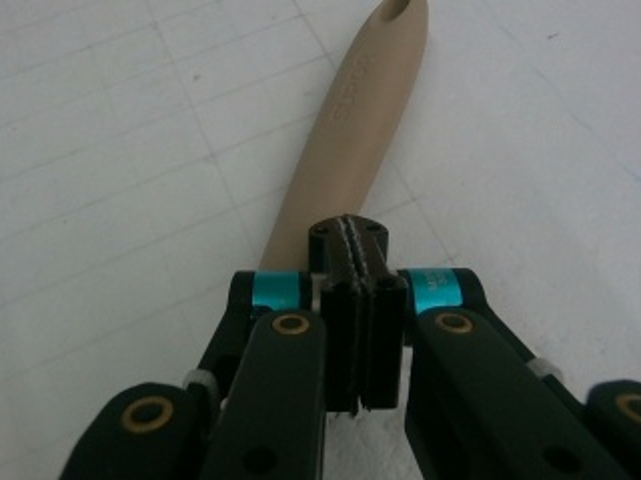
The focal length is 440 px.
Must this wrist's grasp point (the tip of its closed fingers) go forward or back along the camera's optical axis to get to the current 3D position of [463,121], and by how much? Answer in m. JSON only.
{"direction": "forward", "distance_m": 0.020}

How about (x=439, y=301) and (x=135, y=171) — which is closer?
(x=439, y=301)

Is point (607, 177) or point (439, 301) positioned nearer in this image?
point (439, 301)

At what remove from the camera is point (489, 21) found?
0.147 metres

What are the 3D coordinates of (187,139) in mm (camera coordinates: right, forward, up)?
(-40, 129, 30)

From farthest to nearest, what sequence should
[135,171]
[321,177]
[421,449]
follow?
[135,171], [321,177], [421,449]

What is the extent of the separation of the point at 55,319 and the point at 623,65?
0.183 meters

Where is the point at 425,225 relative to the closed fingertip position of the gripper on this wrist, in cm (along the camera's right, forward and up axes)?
(2.6, 0.8, 1.0)

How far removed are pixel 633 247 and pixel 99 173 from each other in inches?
5.90

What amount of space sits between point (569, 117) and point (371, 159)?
0.073 m

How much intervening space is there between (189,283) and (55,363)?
0.038 m

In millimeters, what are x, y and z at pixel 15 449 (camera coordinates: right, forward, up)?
(-72, 99, -49)

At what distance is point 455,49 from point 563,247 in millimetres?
71

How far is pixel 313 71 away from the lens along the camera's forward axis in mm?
138

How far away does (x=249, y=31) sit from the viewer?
14.4cm

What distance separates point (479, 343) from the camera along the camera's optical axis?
0.207 feet

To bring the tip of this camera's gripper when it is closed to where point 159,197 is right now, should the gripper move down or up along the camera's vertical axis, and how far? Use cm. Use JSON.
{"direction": "up", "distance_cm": 1.9}

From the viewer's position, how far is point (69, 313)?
0.361 ft

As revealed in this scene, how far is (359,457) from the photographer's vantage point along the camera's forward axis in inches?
3.93

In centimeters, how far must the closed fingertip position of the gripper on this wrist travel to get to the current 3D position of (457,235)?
3.5

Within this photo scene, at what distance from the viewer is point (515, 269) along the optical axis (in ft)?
0.382

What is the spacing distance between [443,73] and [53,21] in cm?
13.4

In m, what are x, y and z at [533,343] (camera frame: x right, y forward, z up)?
(0.053, 0.110, -0.026)

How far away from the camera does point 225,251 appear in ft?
0.383

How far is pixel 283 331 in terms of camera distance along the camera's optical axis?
0.215 ft

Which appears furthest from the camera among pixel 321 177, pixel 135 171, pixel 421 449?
pixel 135 171

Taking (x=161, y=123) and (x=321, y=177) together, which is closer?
(x=321, y=177)
